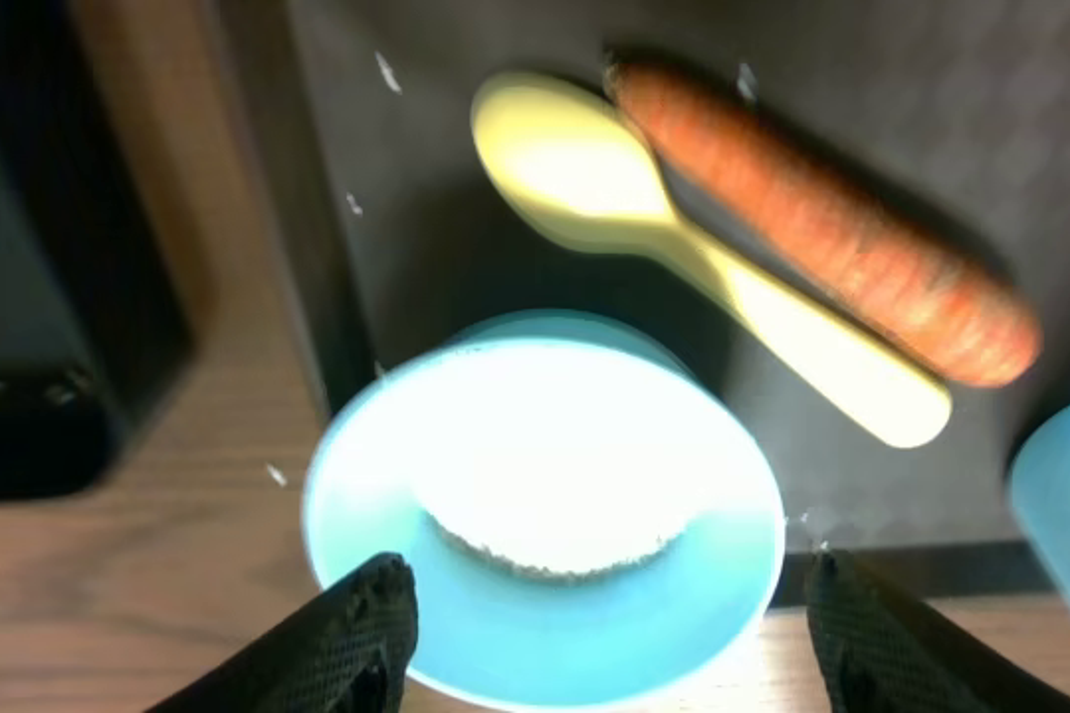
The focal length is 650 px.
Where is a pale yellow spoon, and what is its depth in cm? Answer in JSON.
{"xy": [571, 167], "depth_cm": 15.9}
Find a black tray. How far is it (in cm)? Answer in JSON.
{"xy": [1003, 107], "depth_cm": 15.9}
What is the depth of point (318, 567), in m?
0.162
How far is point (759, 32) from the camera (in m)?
0.153
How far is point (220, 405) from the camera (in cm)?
20.3
